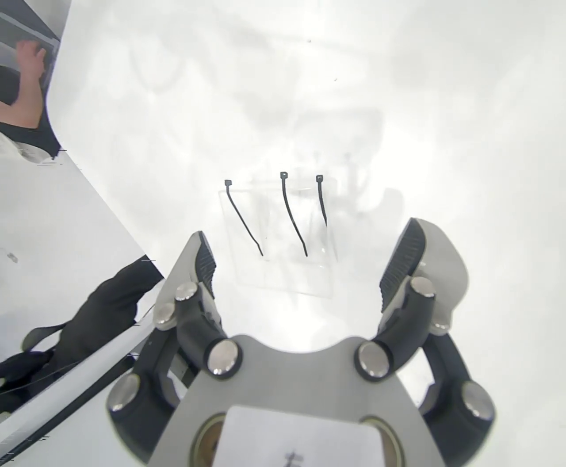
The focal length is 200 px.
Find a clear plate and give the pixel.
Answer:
[283, 275]

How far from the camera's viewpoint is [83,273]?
1747mm

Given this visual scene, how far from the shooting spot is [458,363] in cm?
6.7

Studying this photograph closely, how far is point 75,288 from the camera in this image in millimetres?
1864

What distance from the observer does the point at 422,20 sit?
0.413 ft

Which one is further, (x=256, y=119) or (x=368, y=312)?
(x=368, y=312)

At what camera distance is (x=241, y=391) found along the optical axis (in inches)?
2.07

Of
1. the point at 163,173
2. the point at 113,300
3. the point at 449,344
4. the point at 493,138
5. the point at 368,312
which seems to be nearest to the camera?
the point at 449,344

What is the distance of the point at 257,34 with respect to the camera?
0.158 metres

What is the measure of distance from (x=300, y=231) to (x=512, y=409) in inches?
10.37

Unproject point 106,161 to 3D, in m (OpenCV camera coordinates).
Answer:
(-0.250, -0.074, 0.255)

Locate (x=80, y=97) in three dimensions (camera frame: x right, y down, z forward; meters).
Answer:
(-0.264, -0.145, 0.236)

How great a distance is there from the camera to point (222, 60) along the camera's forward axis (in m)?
0.172

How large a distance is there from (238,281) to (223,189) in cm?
11.7

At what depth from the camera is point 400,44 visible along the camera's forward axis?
133mm

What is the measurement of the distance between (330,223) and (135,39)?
0.854 feet

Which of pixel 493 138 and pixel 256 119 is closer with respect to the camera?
pixel 493 138

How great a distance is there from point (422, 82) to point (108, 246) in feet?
6.874
